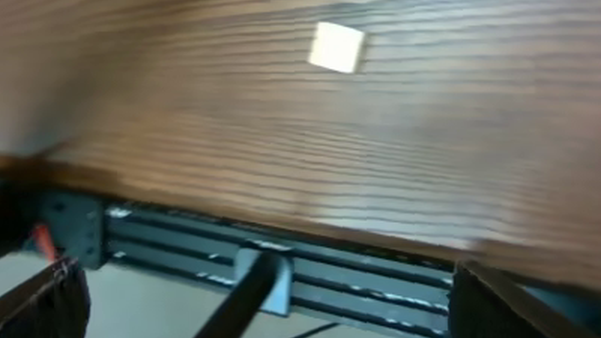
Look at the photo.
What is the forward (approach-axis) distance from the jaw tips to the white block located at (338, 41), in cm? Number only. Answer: 25.5
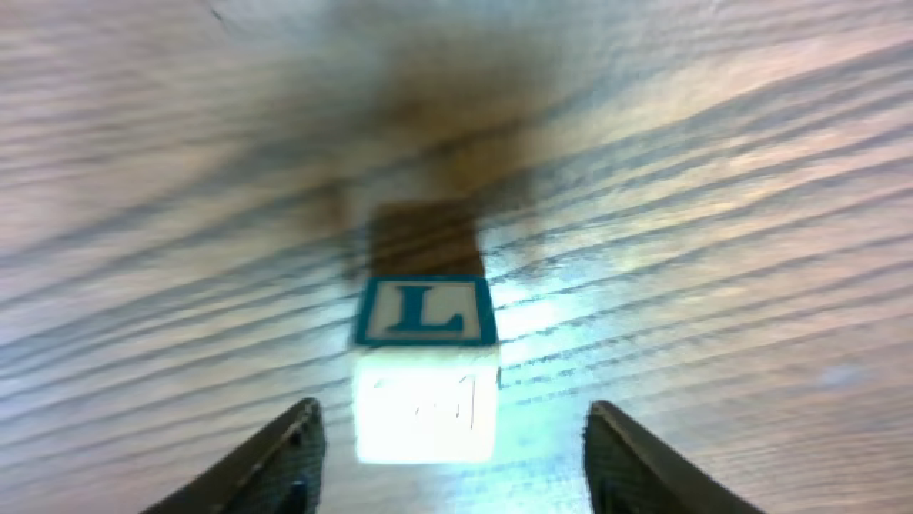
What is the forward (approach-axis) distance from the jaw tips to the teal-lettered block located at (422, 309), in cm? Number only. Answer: 1.5
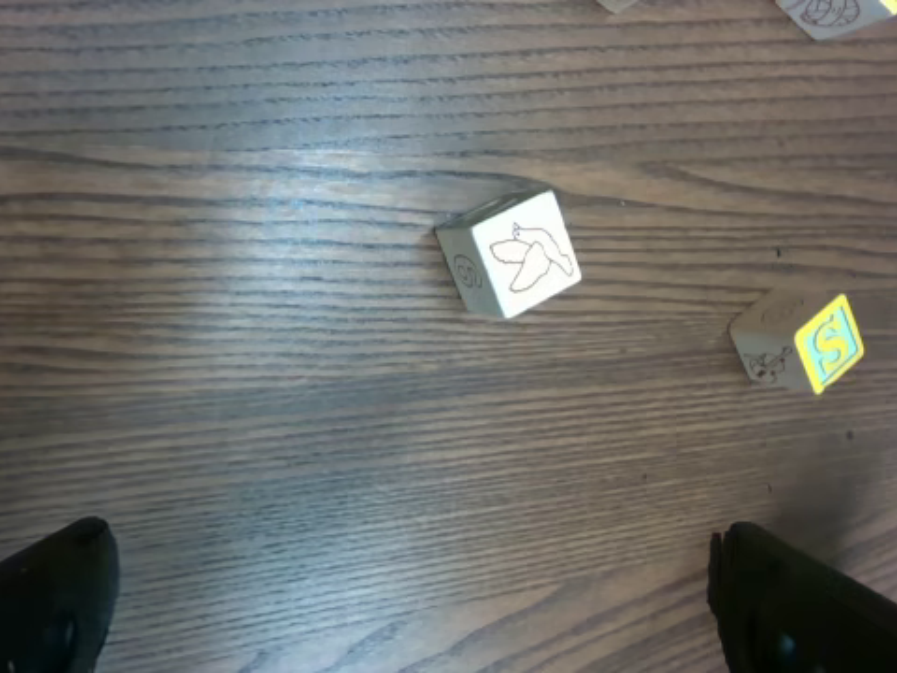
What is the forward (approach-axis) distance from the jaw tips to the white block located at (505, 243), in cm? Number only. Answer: 10.2
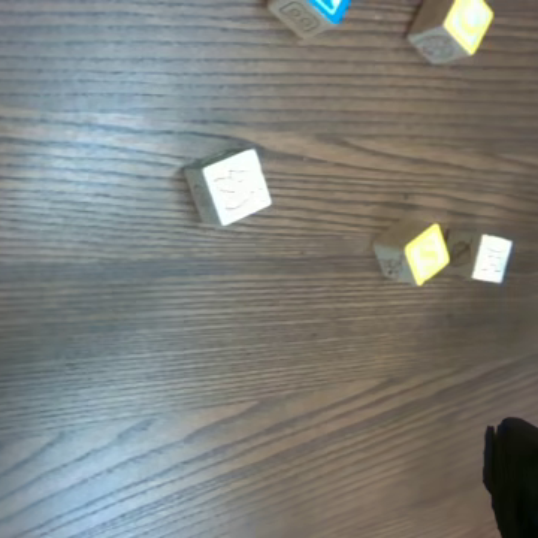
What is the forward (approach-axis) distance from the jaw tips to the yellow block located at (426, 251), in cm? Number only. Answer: 20.4
